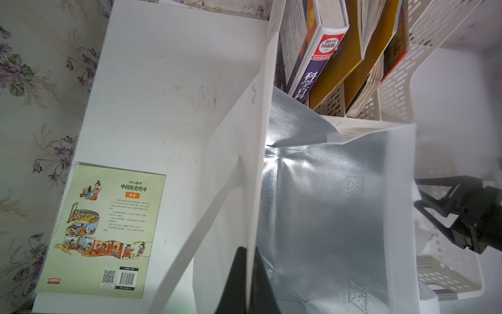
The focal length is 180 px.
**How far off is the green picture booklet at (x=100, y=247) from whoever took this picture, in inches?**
14.1 in

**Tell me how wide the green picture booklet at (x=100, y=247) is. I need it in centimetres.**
19.5 cm

